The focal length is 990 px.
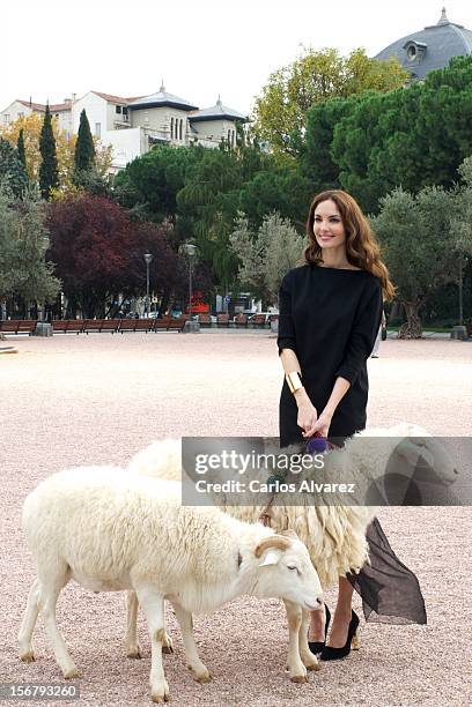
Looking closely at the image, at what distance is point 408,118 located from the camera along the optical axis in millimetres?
47531

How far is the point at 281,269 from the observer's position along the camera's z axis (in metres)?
48.3

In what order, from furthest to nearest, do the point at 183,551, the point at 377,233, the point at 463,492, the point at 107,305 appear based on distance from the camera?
the point at 107,305 > the point at 377,233 > the point at 463,492 > the point at 183,551

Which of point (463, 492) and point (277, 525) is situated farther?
point (463, 492)

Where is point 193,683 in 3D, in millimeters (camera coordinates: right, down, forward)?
(-189, 1480, 4434)

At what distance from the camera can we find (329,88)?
61312mm

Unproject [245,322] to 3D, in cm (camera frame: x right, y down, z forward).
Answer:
(60, -188, 6081)

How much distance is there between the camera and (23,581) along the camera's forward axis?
6.12 m

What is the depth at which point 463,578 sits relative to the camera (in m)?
6.20

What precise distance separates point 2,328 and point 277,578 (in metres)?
44.7

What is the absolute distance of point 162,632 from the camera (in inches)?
168

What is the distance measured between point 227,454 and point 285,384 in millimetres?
449

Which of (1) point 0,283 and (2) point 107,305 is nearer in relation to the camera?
(1) point 0,283

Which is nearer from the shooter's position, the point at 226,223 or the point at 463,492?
the point at 463,492

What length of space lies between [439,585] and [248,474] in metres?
2.00

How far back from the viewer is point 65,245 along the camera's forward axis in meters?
61.8

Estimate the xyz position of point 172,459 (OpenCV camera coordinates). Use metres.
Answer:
(-0.32, 0.53, 4.99)

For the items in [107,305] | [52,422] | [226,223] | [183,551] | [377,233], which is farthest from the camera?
[107,305]

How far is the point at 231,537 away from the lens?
430 centimetres

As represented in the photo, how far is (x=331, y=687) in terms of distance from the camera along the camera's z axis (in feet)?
14.4

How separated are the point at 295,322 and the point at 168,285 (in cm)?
6159

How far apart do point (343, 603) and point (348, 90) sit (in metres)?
58.7

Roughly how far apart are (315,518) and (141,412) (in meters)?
10.7
